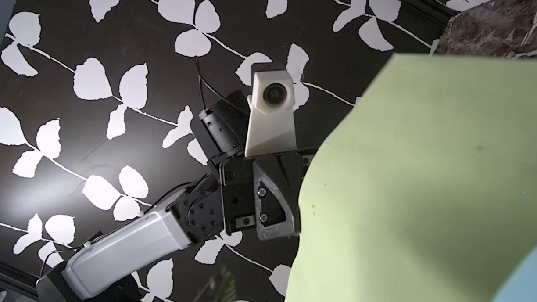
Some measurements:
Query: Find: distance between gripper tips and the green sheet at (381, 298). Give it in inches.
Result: 0.9 in
